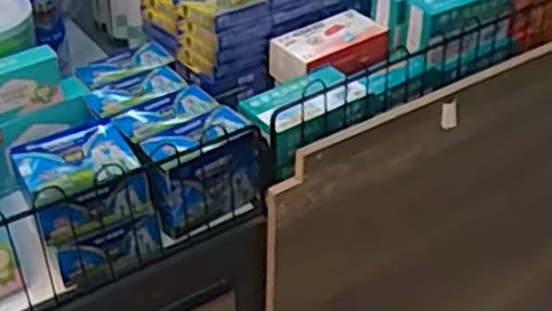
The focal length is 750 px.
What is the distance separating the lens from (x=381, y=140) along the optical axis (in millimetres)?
1027

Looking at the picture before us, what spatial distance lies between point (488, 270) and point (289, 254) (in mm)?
553

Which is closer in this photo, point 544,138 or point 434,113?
point 434,113

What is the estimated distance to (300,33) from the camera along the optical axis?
1146 millimetres

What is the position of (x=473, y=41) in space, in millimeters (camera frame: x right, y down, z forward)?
(290, -169, 1136)

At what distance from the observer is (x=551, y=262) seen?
157.8 centimetres

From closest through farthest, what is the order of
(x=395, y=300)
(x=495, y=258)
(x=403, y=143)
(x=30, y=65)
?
(x=30, y=65) → (x=403, y=143) → (x=395, y=300) → (x=495, y=258)

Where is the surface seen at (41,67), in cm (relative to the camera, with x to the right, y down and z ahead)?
(-30.8, -11.5, 95.3)

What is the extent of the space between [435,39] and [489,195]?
0.34 m

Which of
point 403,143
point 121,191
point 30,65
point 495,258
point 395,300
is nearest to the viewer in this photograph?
point 121,191

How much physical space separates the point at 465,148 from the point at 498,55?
158 mm

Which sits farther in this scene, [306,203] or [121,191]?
[306,203]

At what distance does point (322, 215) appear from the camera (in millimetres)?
1028

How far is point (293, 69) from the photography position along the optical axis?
1.10m

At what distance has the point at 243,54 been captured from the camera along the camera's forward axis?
3.615ft

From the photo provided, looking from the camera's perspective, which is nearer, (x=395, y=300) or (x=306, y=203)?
(x=306, y=203)

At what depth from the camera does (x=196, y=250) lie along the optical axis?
94.6 centimetres

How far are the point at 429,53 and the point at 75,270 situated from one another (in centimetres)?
57.2

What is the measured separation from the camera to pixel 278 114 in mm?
946

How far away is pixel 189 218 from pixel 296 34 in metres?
0.36

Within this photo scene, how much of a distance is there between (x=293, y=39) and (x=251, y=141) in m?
0.25

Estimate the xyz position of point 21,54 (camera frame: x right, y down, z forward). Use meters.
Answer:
(-0.331, -0.131, 0.937)

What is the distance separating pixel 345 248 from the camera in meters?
1.10
